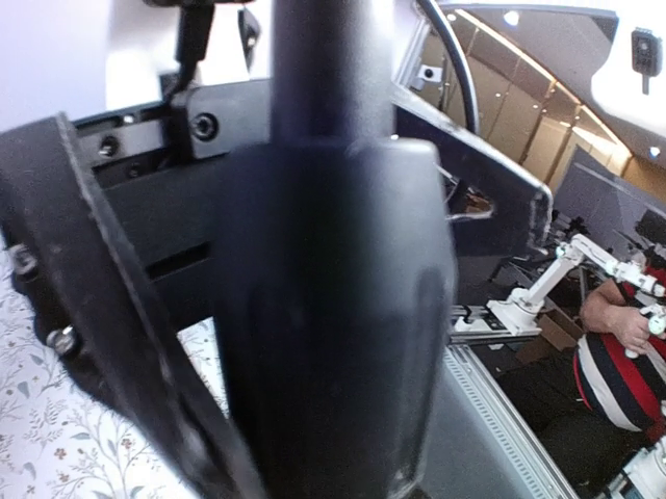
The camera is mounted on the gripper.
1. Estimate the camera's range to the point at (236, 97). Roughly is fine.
3 inches
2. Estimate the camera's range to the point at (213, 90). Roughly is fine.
3 inches
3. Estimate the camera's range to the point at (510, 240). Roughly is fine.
3 inches
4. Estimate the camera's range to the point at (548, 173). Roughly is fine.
160 inches
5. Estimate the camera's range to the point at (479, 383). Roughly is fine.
29 inches
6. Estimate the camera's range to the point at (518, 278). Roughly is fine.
129 inches
